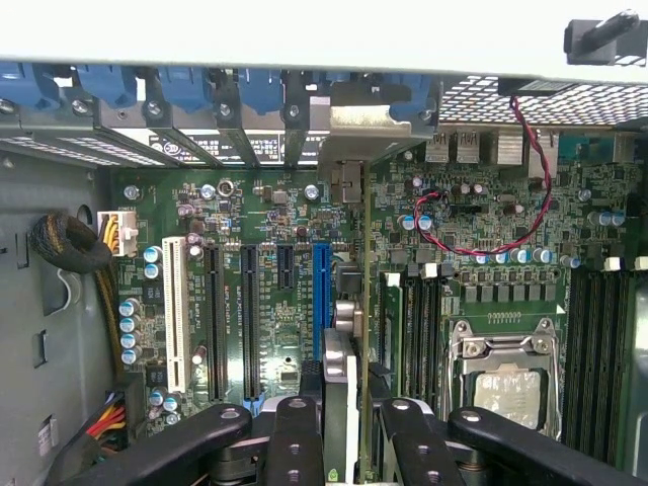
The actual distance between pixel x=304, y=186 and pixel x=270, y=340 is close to 0.095 m.
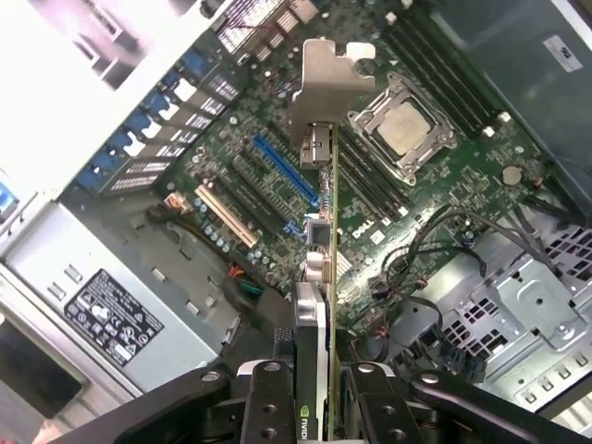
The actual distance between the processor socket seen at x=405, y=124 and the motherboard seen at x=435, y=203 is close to 0.090 m.
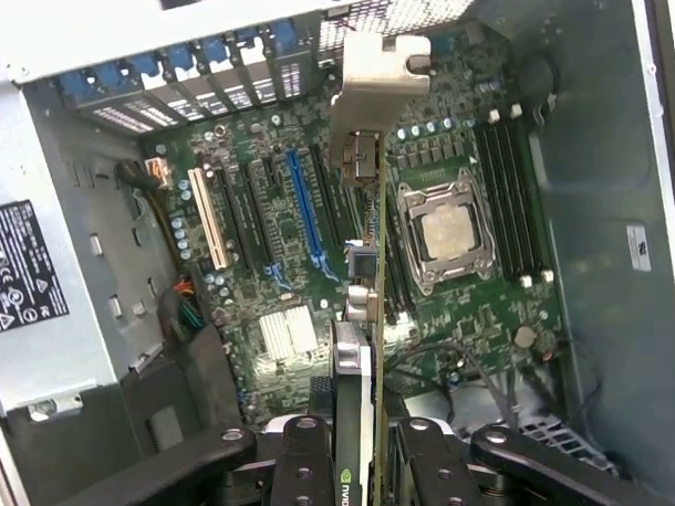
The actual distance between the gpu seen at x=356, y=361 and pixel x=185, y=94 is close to 0.235 m.
